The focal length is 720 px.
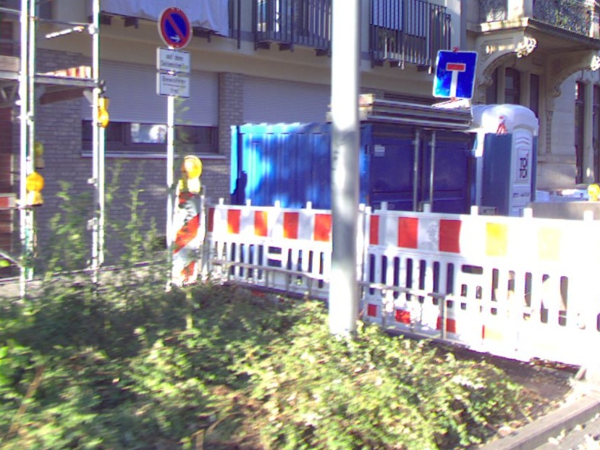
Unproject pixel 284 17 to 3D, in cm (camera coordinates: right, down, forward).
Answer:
(-29, -365, 1290)

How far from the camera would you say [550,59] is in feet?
63.0

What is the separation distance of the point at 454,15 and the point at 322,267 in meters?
10.0

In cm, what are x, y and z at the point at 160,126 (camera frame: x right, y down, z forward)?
(-244, -166, 1233)

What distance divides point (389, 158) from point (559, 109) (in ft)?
47.1

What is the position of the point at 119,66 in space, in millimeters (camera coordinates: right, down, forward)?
(-2628, -2219, 10170)

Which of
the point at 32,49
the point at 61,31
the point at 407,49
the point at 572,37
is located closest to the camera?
the point at 32,49

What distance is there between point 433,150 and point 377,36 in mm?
7383

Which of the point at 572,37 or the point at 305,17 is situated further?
the point at 572,37

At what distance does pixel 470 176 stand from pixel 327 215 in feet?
7.27

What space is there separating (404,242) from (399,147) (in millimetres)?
1315

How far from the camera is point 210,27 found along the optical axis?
1042cm

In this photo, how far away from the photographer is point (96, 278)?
26.2 ft

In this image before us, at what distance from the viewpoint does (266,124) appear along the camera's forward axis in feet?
25.1

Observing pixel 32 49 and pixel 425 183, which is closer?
pixel 425 183

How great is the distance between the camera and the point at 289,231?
7059 millimetres

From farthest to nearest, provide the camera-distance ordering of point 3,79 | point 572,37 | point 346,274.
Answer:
point 572,37
point 3,79
point 346,274

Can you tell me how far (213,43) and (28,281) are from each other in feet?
14.6

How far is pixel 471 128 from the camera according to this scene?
8.05m

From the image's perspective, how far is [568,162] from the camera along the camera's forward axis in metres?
20.3

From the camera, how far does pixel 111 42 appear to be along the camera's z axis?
9867 millimetres

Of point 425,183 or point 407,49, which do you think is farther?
point 407,49

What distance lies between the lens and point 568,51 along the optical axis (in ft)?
61.8
